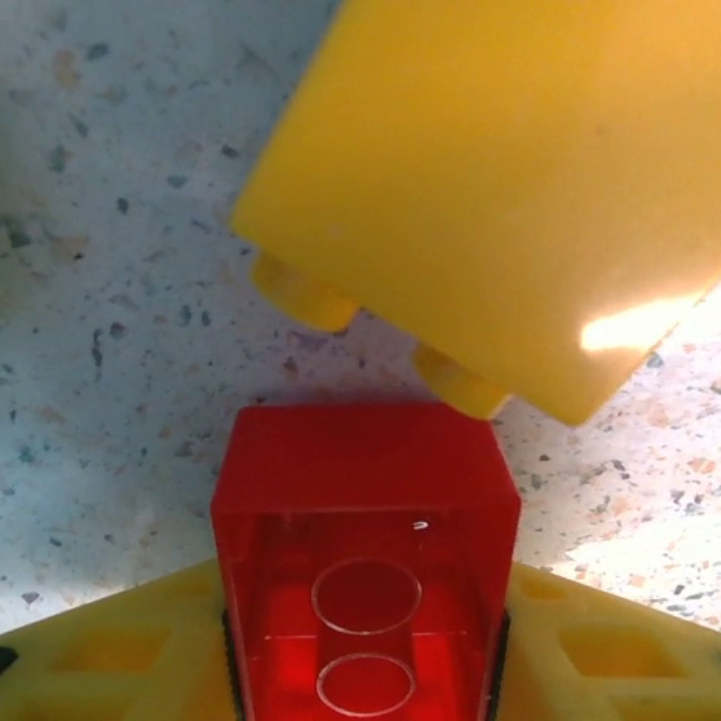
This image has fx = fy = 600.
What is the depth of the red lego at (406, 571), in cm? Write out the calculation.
Physical span ≈ 3.2 cm
Opposite edges: (222, 571), (509, 571)
Span in the image = 509 - 222 = 287 px
Depth = focal length × physical span / span in the image = 600 × 3.2 / 287 = 6.7 cm
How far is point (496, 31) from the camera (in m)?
0.034
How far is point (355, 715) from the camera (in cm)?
8.2
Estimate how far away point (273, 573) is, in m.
0.072
